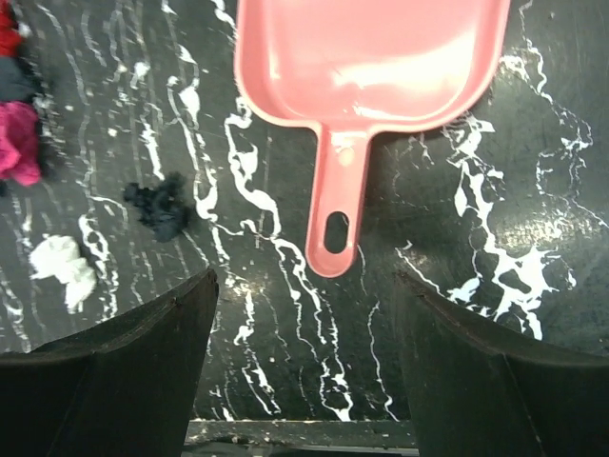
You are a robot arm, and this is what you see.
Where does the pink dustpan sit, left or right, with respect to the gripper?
Right
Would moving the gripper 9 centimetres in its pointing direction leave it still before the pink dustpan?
Yes
